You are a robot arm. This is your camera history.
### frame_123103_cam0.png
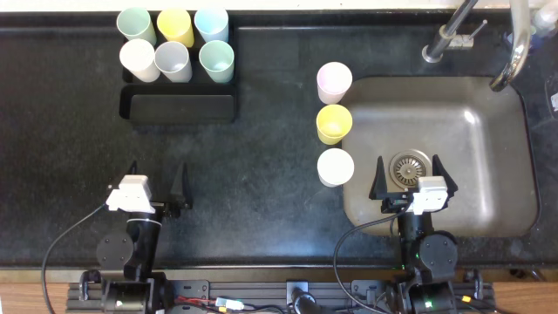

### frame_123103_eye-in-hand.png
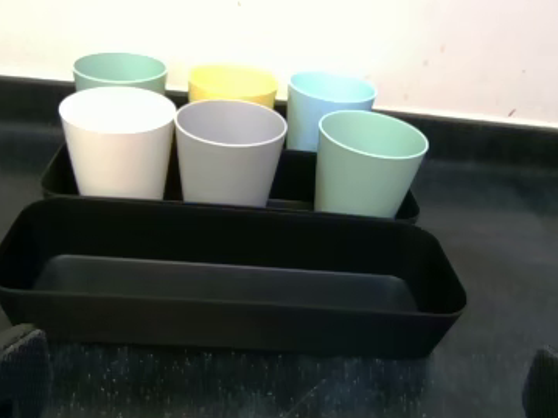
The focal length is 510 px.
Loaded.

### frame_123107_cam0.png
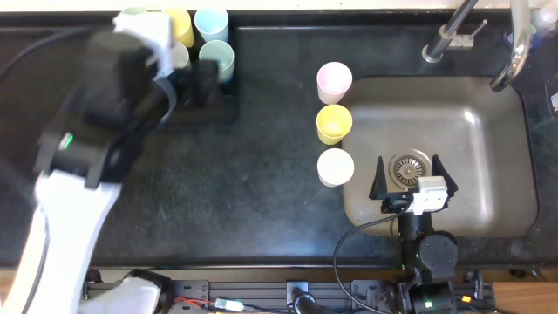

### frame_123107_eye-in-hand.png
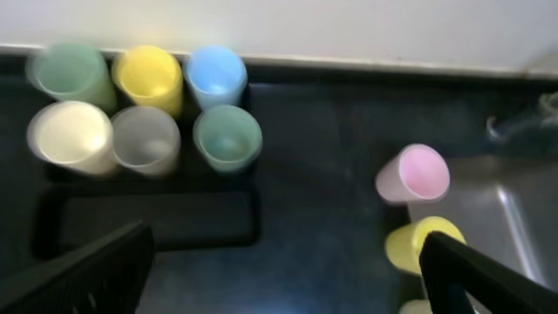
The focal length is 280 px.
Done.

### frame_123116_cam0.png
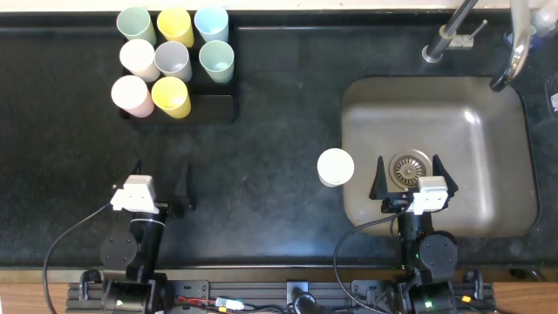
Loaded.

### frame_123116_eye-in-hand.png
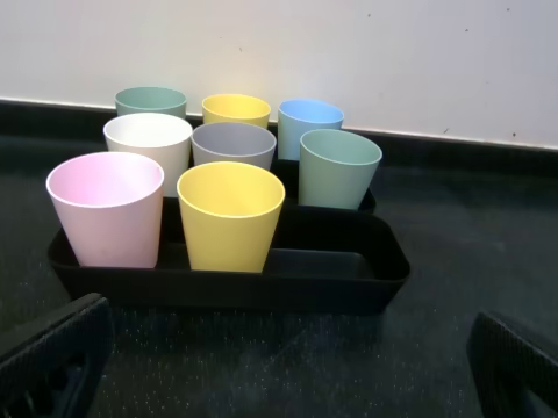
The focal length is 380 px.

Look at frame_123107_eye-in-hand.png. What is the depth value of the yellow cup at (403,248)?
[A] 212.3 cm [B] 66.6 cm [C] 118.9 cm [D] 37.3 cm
[D] 37.3 cm
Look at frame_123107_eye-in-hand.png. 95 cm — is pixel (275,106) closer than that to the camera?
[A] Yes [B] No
[A] Yes
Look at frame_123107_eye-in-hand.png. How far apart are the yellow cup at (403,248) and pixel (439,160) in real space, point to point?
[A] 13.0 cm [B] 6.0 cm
[A] 13.0 cm
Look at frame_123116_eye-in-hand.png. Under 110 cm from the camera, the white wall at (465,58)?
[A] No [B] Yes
[B] Yes
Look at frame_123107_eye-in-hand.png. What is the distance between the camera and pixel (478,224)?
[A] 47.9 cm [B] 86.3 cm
[A] 47.9 cm
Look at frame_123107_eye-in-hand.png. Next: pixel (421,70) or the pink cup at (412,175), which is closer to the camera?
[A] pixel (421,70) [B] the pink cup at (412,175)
[B] the pink cup at (412,175)
